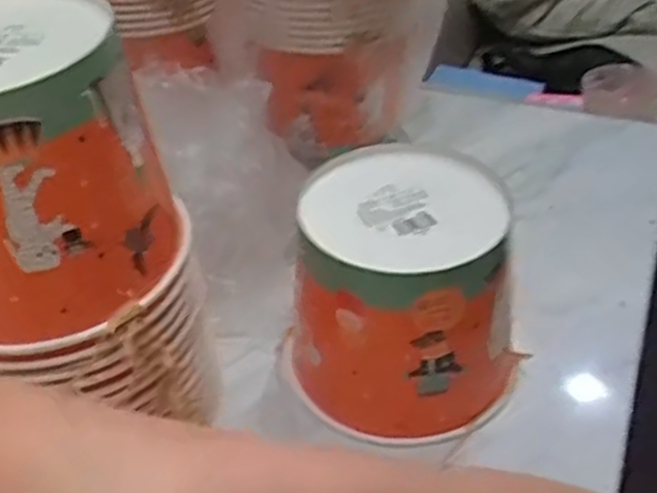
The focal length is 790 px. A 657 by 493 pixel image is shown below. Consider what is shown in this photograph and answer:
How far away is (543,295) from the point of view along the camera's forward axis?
64.9cm

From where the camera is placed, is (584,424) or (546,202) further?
(546,202)

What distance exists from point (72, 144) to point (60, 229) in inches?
1.65

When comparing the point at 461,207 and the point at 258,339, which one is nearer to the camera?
the point at 461,207

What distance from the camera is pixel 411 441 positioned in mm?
510

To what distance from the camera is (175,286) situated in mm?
448

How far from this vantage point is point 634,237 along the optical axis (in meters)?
0.677

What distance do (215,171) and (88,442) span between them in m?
0.388

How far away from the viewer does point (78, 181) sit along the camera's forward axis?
1.206ft

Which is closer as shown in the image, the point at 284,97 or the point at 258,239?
the point at 258,239

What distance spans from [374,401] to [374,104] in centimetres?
31.0

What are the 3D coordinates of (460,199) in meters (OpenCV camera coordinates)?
(0.082, -0.029, 0.492)

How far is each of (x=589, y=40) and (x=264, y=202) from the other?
3.275 ft

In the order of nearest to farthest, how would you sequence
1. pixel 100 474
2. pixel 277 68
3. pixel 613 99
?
pixel 100 474
pixel 277 68
pixel 613 99

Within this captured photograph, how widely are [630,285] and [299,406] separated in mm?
282

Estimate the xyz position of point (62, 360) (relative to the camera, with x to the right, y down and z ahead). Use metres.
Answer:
(-0.138, 0.059, 0.404)

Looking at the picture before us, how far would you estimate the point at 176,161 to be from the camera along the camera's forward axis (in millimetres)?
568

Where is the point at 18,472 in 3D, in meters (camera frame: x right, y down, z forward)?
(-0.076, 0.056, 0.191)

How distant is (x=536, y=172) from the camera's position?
789mm

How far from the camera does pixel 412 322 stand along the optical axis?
0.459 metres

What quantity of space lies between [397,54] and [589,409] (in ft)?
1.081

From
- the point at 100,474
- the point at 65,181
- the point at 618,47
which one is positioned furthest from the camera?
the point at 618,47

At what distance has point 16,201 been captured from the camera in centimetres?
35.2
